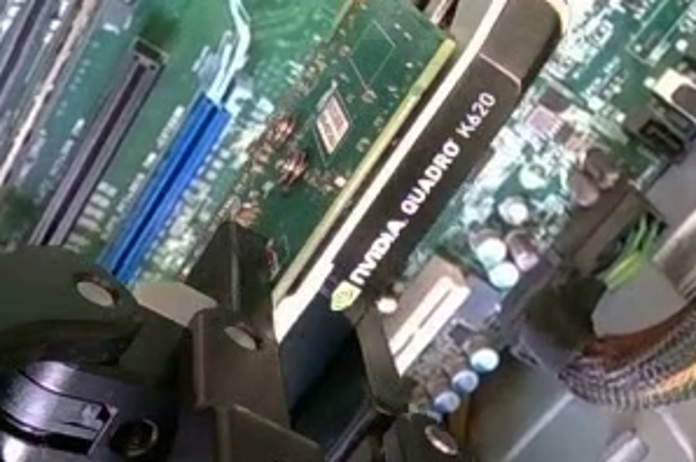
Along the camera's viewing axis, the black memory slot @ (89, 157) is 23.7 cm out.
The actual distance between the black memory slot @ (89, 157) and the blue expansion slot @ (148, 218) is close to 2.3 cm.
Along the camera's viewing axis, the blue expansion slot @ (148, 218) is 25.0 cm out.
